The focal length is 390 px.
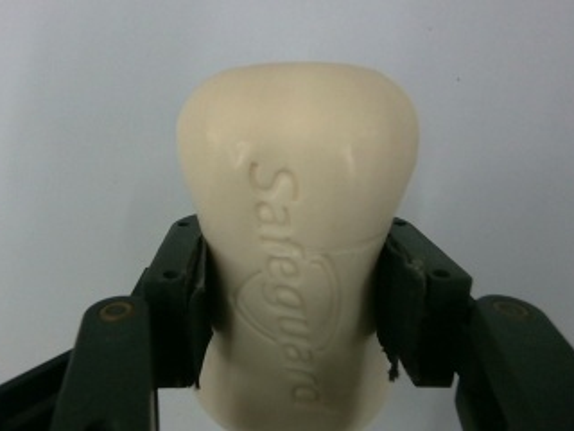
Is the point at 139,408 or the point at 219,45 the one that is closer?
the point at 139,408

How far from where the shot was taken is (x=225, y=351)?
0.086m

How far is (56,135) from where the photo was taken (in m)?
0.159

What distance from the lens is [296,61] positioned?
15.3 centimetres

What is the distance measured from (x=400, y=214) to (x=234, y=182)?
9.4cm

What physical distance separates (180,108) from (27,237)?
87 mm

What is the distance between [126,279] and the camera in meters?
0.157

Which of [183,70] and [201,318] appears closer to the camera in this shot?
[201,318]

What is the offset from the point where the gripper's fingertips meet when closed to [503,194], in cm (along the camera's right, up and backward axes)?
(7.8, 1.5, -3.4)

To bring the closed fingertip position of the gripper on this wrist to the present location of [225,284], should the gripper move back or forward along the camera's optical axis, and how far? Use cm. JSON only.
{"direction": "back", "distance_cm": 3.2}

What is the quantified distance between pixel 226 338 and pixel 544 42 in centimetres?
15.2

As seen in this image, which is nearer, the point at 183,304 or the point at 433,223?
the point at 183,304

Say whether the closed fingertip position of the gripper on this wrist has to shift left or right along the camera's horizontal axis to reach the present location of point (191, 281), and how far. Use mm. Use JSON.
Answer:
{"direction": "left", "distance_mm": 19}

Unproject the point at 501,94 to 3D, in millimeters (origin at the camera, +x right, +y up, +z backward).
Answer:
(78, 44, -148)

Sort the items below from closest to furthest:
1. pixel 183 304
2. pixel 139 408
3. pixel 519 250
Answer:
pixel 139 408 → pixel 183 304 → pixel 519 250

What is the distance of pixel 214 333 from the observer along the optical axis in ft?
0.289

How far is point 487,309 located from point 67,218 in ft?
0.513

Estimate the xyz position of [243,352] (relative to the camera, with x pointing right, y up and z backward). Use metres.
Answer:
(-0.010, -0.030, -0.084)

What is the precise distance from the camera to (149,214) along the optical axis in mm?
156

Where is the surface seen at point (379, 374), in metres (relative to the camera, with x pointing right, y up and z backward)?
(0.022, -0.038, -0.095)

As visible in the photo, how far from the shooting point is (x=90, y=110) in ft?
0.518

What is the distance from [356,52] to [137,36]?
8.9 cm

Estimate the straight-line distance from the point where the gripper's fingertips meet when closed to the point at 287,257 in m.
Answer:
0.038

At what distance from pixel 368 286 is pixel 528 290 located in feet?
0.305

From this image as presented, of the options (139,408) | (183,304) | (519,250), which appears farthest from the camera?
(519,250)

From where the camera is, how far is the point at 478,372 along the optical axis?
2.67 inches

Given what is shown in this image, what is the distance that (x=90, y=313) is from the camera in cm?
6.5
